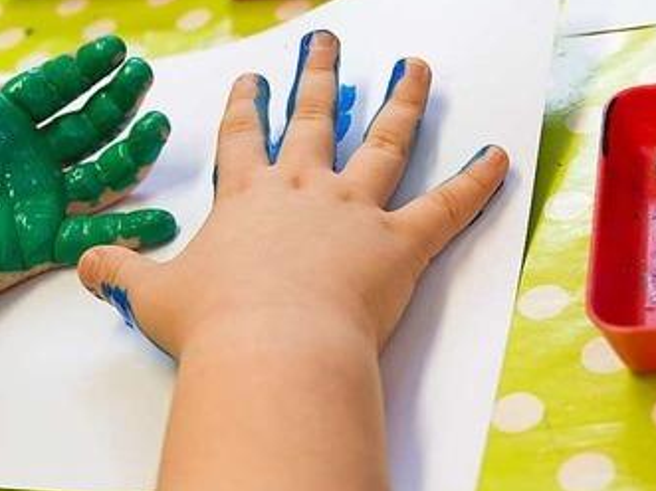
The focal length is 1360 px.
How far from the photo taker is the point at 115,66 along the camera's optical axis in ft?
2.09

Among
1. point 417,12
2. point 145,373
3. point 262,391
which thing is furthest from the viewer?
point 417,12

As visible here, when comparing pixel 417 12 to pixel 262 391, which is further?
pixel 417 12

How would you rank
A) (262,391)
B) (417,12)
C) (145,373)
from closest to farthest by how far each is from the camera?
(262,391) < (145,373) < (417,12)

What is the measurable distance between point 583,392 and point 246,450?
0.12 meters

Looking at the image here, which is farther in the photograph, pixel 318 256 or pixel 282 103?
pixel 282 103

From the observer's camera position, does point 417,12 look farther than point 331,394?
Yes

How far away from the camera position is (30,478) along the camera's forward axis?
53 cm

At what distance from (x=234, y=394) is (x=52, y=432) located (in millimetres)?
116

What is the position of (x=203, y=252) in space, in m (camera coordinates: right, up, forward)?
(-0.05, 0.00, 0.53)

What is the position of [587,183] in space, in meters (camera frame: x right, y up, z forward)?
(0.11, 0.03, 0.57)

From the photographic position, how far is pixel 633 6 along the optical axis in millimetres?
657

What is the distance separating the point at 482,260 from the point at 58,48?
13.7 inches

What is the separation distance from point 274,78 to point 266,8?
0.09 m

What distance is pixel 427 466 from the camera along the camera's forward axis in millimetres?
483

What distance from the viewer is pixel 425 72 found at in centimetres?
61

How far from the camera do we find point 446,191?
1.82ft

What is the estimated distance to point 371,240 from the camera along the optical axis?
20.8 inches

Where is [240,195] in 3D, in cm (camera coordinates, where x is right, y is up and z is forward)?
(-4, 2, 56)

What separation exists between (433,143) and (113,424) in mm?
190

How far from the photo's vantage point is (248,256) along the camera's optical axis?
52 centimetres

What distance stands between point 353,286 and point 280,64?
22 centimetres

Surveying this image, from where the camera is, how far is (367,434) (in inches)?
18.4
